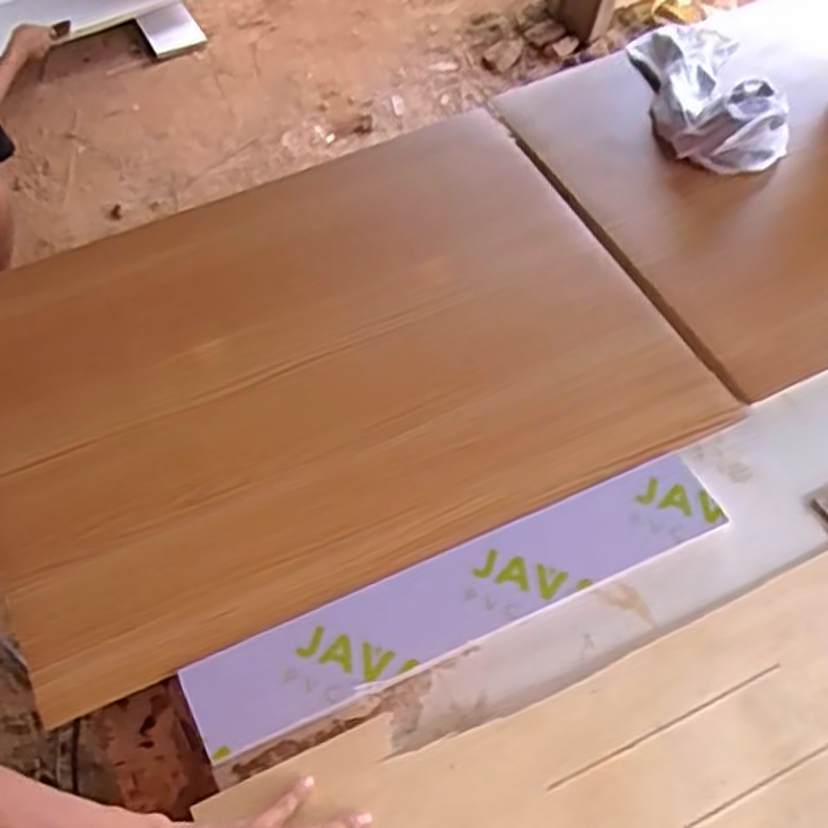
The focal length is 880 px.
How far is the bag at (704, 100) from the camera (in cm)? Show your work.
Edge pixels: (644, 35), (768, 169)
Physical size: about 21.6 cm
Apparent size = sqrt((768 - 644)^2 + (169 - 35)^2) = 183 px
Distance = focal length * physical size / apparent size = 880 * 21.6 / 183 = 103.9 cm
